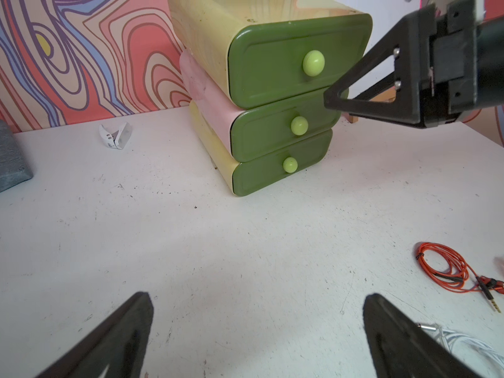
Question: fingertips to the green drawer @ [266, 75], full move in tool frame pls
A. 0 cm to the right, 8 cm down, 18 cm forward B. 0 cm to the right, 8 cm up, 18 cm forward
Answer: B. 0 cm to the right, 8 cm up, 18 cm forward

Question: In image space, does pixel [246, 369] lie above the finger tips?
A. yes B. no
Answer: B. no

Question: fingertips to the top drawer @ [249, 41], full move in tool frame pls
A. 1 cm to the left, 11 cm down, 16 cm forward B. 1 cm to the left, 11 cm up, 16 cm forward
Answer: B. 1 cm to the left, 11 cm up, 16 cm forward

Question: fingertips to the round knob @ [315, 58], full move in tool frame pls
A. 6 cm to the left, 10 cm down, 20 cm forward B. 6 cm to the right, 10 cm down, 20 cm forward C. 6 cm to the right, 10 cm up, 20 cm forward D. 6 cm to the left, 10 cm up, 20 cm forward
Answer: C. 6 cm to the right, 10 cm up, 20 cm forward

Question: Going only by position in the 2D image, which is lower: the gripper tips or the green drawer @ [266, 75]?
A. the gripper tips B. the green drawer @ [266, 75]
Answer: A. the gripper tips

